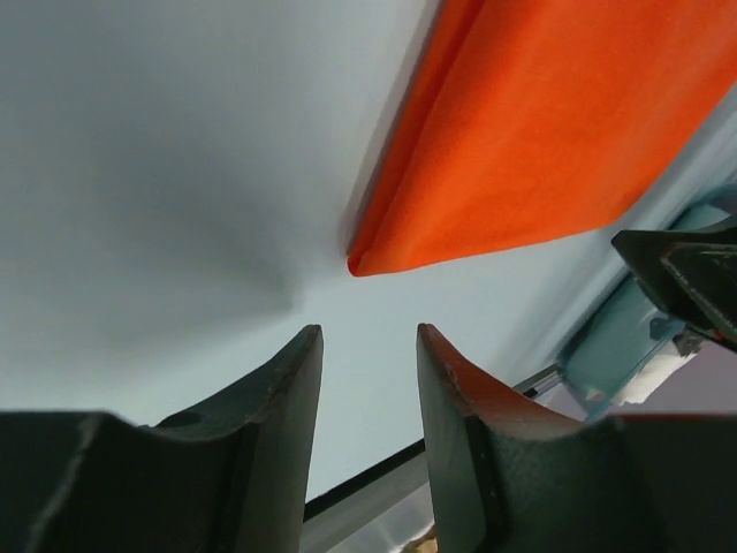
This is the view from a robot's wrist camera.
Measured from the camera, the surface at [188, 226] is 105 millimeters away.
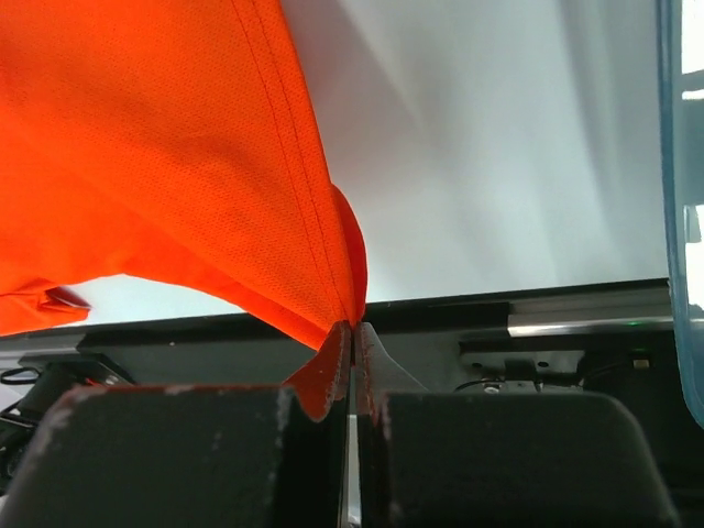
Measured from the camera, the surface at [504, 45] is 150 millimeters away.
